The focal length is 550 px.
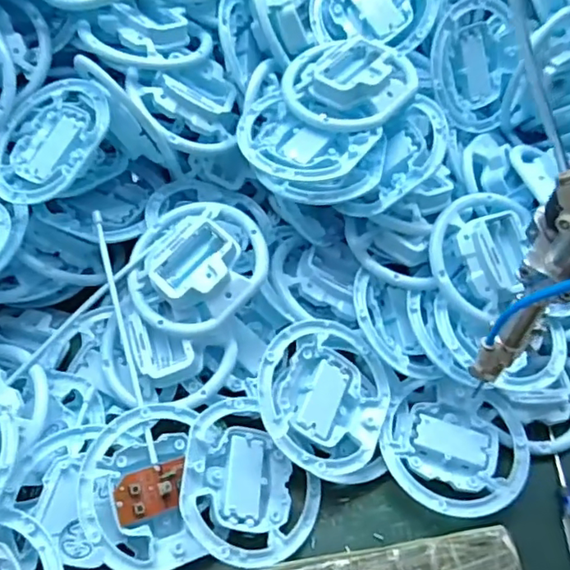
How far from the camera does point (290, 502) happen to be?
0.378 meters

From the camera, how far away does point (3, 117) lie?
1.408 feet

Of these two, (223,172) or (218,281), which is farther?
(223,172)

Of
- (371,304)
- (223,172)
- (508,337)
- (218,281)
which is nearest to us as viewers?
(508,337)

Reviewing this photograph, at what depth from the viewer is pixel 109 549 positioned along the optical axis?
0.328 metres

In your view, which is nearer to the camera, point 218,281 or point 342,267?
point 218,281

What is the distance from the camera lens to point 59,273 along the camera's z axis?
442 millimetres

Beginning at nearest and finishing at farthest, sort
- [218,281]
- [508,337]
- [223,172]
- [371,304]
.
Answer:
[508,337] < [218,281] < [371,304] < [223,172]

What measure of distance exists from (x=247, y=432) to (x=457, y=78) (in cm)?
33.7

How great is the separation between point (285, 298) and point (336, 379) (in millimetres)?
73

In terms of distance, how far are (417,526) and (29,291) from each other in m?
0.341

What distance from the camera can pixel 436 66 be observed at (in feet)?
1.466

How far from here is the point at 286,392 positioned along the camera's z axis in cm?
37.7

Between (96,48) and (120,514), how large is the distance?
0.337 m

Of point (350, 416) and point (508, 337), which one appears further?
point (350, 416)

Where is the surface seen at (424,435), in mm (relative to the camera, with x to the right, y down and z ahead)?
(103, 112, 408)

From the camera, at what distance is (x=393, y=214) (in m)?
0.428

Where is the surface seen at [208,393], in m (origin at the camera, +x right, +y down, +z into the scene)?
(-0.055, 0.077, 0.392)

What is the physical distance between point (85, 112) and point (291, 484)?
0.311 meters

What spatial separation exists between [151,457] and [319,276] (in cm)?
17.9

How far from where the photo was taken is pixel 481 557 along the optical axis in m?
0.349

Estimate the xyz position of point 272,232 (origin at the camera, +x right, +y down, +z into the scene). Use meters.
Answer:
(-0.011, -0.045, 0.472)

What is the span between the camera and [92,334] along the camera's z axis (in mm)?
428
